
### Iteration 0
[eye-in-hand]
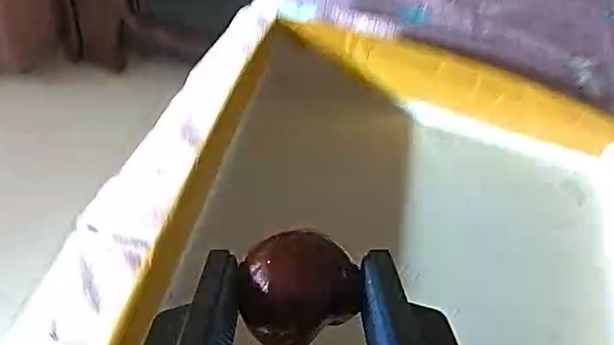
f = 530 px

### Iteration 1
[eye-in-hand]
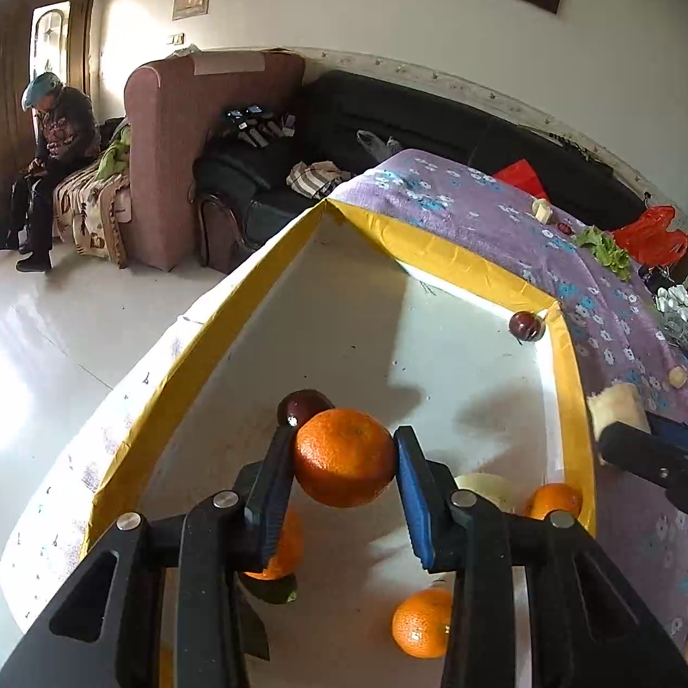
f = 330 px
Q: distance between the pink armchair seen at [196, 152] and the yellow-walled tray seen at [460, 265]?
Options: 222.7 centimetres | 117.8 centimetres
117.8 centimetres
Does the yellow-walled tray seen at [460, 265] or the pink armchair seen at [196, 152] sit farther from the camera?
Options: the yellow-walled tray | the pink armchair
the pink armchair
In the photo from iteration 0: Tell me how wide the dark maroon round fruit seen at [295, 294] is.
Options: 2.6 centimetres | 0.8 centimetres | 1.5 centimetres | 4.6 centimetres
2.6 centimetres
